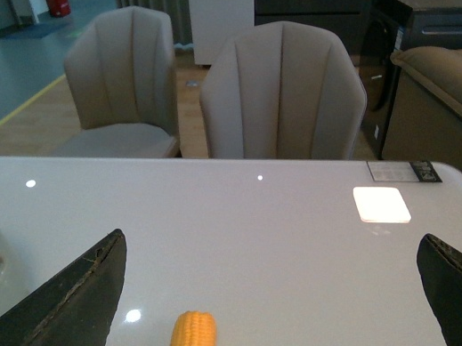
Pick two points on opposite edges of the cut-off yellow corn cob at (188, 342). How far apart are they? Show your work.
Physical size ≈ 4.6 cm
Endpoints: (171, 341), (214, 345)
Size in pixels = √((214 - 171)² + (345 - 341)²) = 43 px
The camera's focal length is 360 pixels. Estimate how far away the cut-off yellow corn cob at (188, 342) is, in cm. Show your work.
Depth = focal length · physical size / size in pixels = 360 · 4.6 / 43 = 38.5 cm
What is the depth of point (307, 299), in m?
0.49
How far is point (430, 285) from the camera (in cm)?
9.6
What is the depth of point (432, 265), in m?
0.09
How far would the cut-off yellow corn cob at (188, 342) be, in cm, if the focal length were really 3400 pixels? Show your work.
Depth = focal length · physical size / size in pixels = 3400 · 4.6 / 43 = 363.7 cm
